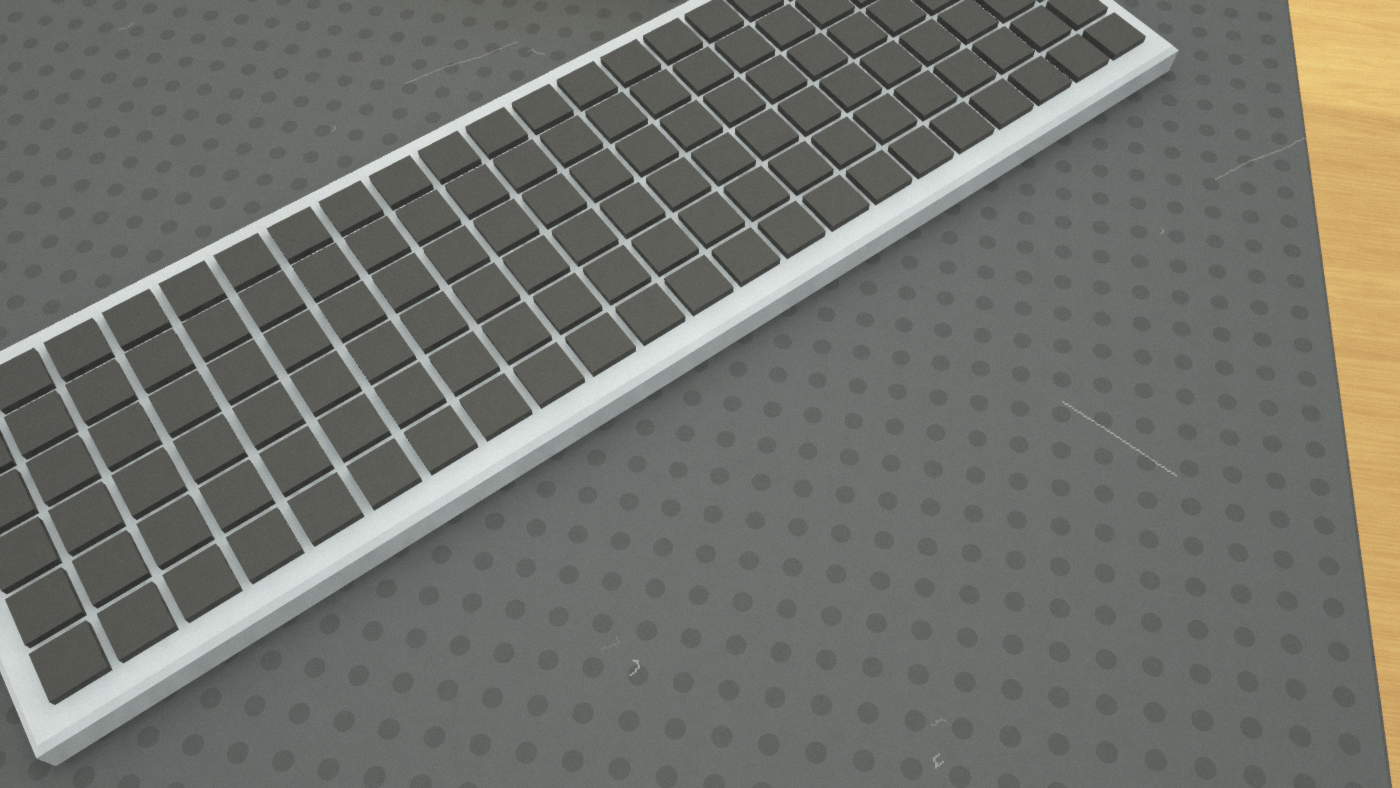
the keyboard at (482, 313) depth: 35 cm.
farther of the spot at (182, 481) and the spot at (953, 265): The spot at (953, 265).
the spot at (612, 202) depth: 38 cm.
